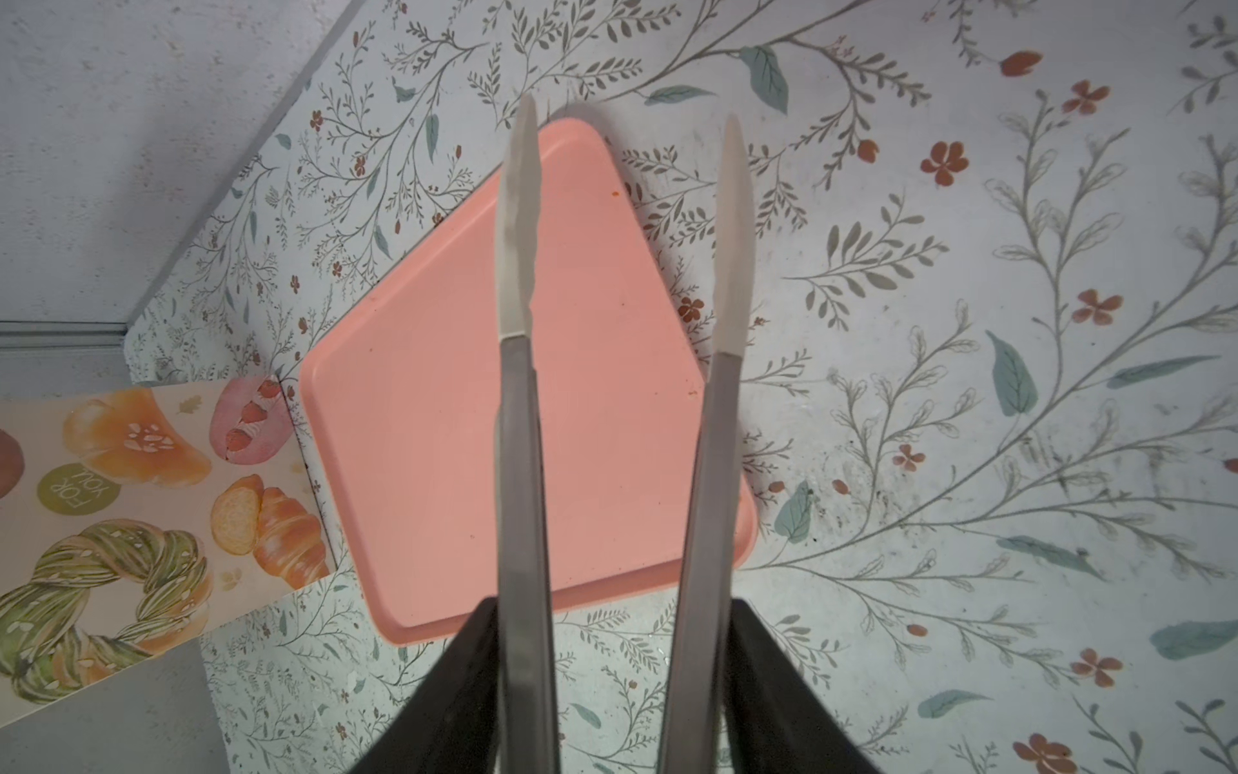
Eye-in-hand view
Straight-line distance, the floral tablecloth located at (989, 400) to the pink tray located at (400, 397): 0.39 m.
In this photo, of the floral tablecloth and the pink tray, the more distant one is the pink tray.
